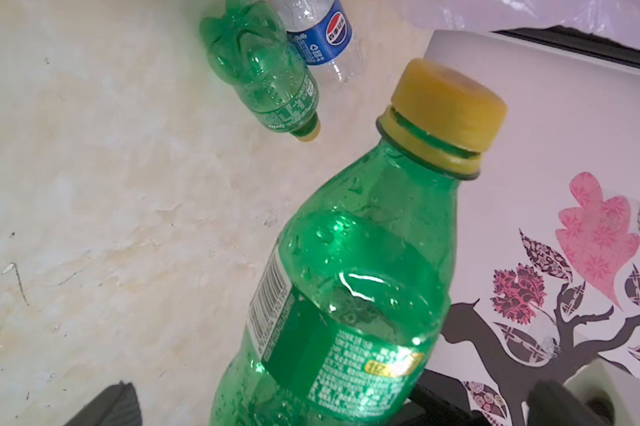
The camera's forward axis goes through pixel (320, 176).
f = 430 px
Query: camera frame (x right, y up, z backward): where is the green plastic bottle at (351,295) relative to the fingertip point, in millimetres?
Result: [8, 9, -51]
